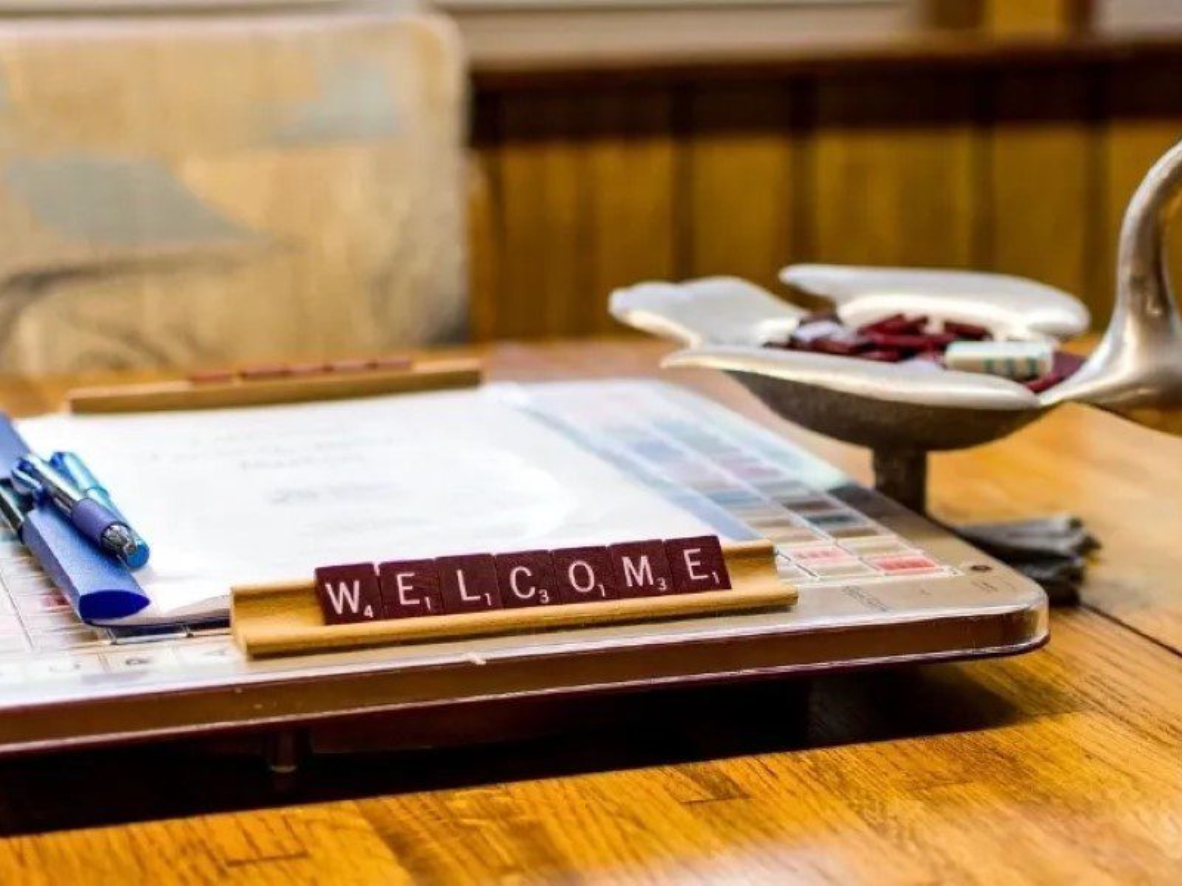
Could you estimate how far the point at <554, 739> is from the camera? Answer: 40.7 inches.
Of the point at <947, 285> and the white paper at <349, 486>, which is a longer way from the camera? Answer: The point at <947, 285>.
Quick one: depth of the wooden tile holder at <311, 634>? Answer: 38.6 inches.
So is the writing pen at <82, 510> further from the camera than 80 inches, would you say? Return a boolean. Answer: False
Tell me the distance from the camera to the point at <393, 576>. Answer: 39.3 inches.
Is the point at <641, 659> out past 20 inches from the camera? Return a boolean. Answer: True
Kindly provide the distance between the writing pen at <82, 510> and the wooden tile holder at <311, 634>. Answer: 5.5 inches.
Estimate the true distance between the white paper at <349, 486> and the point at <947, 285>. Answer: 13.1 inches.
